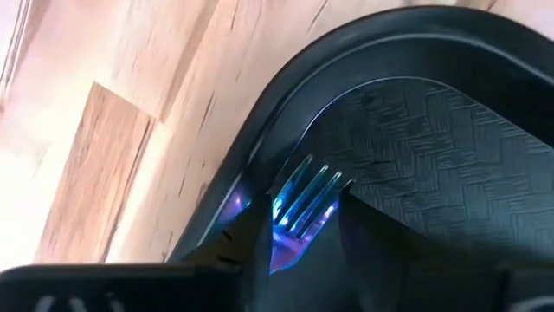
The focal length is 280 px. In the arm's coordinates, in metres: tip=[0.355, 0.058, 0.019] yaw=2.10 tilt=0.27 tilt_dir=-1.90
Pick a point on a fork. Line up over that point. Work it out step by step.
Fork: at (298, 208)
Where the gripper would land: (313, 190)
Error right in the picture ≈ -0.007 m
Error up in the picture ≈ -0.010 m
Picture right, in the arm's axes = (cos(yaw), sin(yaw)) = (cos(2.10), sin(2.10)) = (-0.505, 0.863)
Picture up, in the arm's axes = (-sin(yaw), cos(yaw)) = (-0.863, -0.505)
Move = error right × picture right + error up × picture up = -0.007 × (-0.505, 0.863) + (-0.010) × (-0.863, -0.505) = (0.012, -0.001) m
New position = tip + move = (0.355, 0.058) + (0.012, -0.001) = (0.367, 0.057) m
Length of the move = √(0.012² + (-0.001)²) = 0.012 m
Lined up before moving (within 0.02 m)? 0.012 < 0.02, so yes
